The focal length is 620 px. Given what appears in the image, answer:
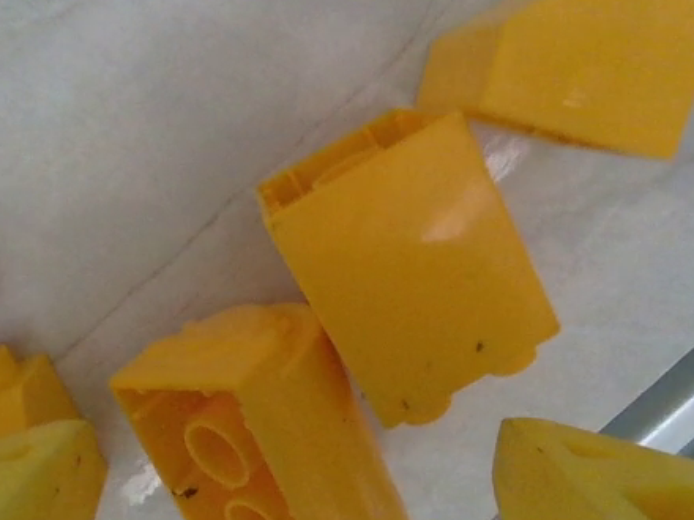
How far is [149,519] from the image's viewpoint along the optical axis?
0.13 metres

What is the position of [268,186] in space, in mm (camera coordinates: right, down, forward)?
(-14, -13, 107)

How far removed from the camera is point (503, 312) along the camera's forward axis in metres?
0.10

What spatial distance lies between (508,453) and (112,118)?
0.276 feet

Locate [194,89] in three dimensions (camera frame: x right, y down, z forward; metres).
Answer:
(-0.027, -0.031, 0.107)

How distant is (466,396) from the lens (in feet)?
0.44

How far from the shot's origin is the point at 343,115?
0.11 metres

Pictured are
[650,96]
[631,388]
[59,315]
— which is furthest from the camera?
[631,388]

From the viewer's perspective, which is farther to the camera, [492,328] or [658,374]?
[658,374]

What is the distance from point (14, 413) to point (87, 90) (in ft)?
0.19

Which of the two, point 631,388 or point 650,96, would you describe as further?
point 631,388

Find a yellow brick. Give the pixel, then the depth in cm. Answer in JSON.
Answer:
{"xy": [268, 453], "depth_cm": 9.0}

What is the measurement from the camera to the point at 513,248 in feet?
0.30

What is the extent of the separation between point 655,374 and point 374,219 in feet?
0.29

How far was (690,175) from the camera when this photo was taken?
13.2cm

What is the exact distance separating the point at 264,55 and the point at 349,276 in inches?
1.77

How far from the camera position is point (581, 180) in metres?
0.13

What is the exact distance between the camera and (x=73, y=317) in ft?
0.37
